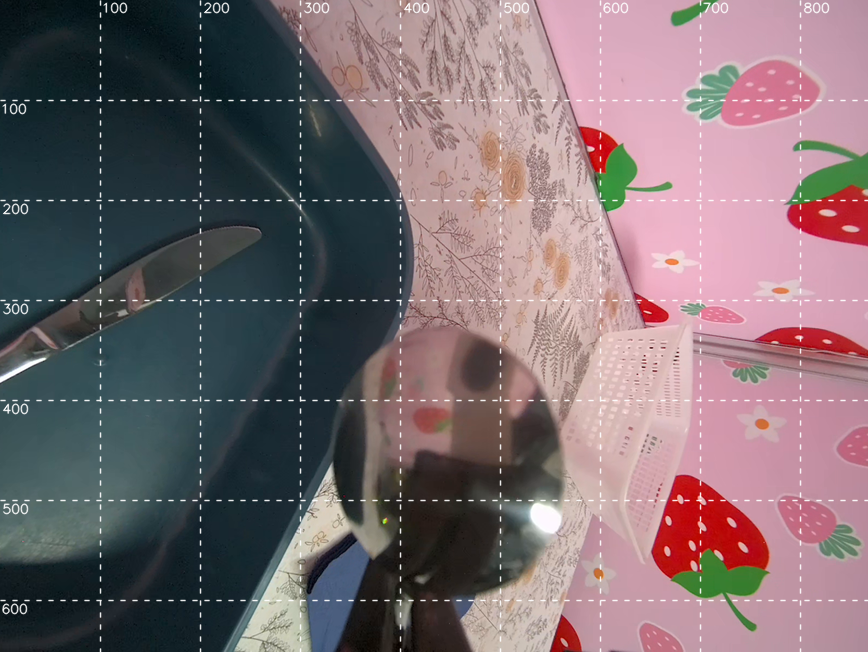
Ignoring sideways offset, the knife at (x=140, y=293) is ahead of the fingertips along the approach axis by 89 mm.
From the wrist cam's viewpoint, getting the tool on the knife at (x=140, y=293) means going up.
